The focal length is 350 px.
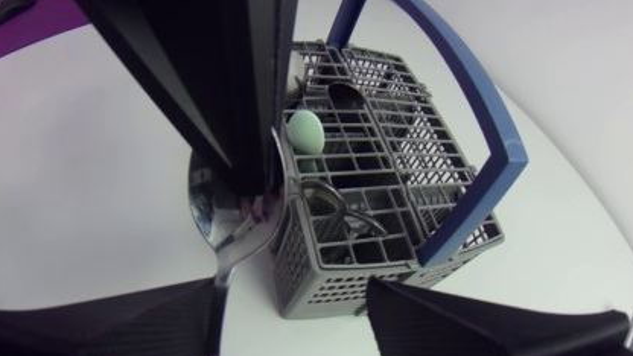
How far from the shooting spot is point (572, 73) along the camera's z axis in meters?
0.51

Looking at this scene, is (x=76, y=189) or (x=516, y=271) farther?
(x=516, y=271)

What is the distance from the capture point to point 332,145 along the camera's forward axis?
0.24m

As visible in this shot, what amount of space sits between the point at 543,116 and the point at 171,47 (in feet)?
2.41

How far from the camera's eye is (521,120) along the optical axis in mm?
587

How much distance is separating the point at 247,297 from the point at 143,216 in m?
0.12

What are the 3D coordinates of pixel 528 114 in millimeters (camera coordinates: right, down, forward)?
(447, -137, 623)

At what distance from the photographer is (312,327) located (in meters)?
0.27

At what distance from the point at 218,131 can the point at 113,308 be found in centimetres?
4.6

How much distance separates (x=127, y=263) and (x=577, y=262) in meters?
0.58

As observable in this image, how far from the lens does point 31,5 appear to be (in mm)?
465

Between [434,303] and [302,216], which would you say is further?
[302,216]

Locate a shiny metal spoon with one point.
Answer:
(222, 221)

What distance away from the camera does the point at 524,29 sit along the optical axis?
556 millimetres

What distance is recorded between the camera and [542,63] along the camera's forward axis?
1.820 feet

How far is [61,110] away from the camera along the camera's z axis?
339 mm

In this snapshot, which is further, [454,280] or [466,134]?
[466,134]

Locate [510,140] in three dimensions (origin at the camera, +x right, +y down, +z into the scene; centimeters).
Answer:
(8.7, -1.7, 13.7)
